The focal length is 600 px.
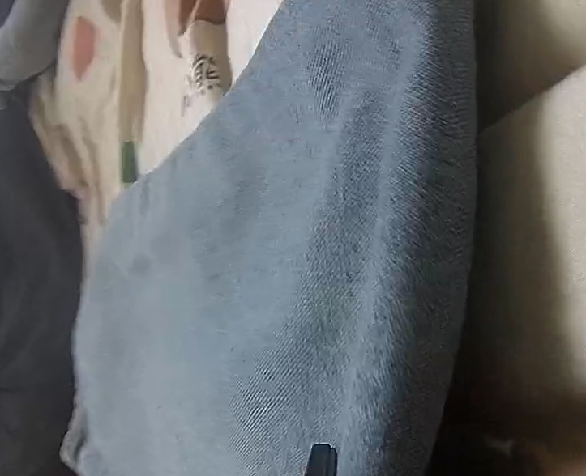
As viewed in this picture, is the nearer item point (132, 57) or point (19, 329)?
point (132, 57)

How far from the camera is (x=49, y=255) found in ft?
2.753

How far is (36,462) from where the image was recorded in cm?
80.8

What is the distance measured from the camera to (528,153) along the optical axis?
113mm

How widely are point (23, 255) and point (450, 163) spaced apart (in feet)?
2.759

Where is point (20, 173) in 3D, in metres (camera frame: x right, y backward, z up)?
(-0.401, -0.823, 0.104)

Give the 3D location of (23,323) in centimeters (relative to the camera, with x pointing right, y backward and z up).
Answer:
(-40.1, -82.7, -11.5)

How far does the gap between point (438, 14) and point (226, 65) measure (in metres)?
0.224

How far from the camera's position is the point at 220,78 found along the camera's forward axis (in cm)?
31.6

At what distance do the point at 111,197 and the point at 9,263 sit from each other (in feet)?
1.036

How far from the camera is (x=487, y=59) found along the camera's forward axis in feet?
0.448

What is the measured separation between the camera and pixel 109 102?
2.045ft

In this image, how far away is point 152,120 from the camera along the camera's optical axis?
503mm

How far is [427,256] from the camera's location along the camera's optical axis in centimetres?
10.1

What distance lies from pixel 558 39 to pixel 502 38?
18 millimetres

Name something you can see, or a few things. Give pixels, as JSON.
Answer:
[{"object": "trousers", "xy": [301, 221]}]
